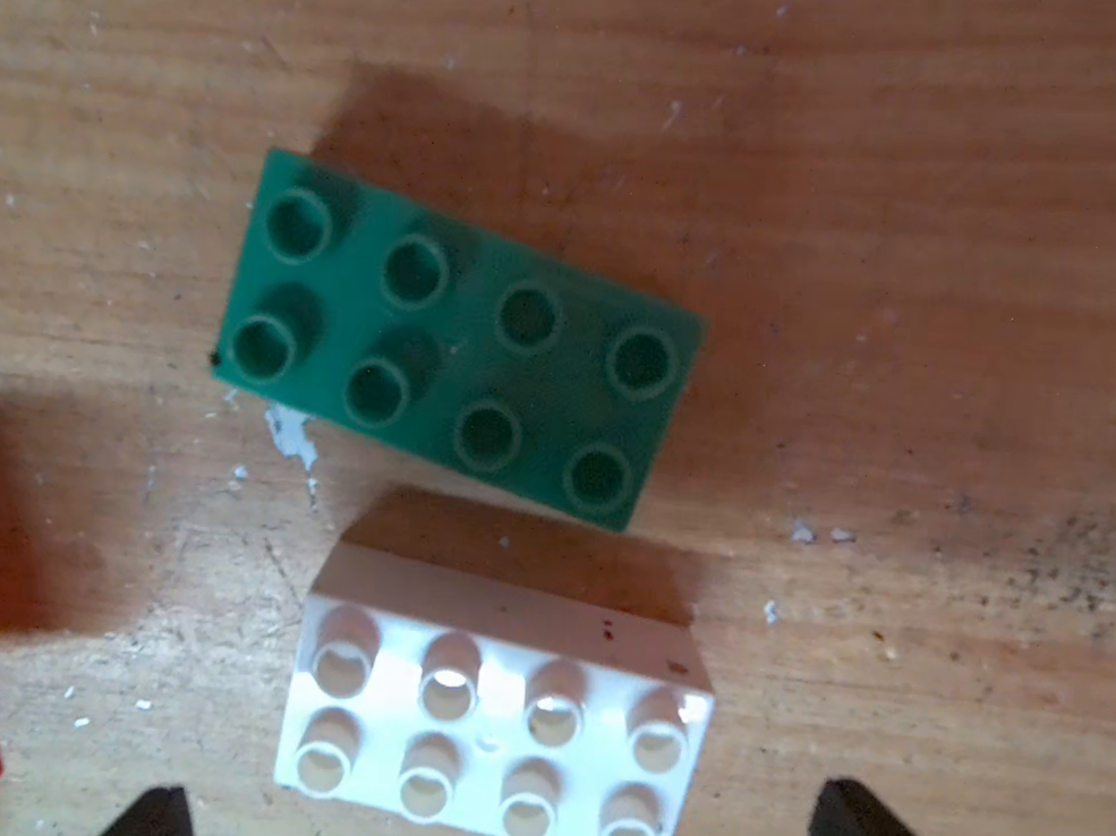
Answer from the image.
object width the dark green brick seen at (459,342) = 0.03 meters
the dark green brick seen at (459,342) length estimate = 0.06 meters
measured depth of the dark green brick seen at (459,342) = 0.11 meters
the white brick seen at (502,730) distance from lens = 0.12 meters
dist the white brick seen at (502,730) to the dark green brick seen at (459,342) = 0.06 meters
